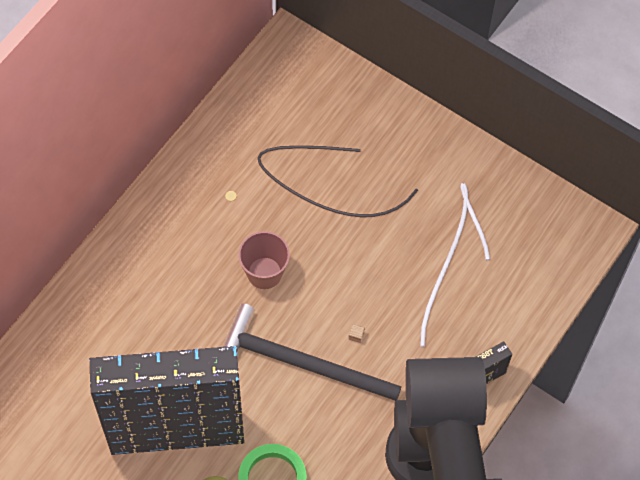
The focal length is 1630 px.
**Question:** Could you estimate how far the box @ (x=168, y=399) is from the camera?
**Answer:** 2.34m.

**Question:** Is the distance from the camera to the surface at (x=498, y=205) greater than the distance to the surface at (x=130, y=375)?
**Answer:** Yes.

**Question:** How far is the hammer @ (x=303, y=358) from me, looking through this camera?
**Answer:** 2.60m.

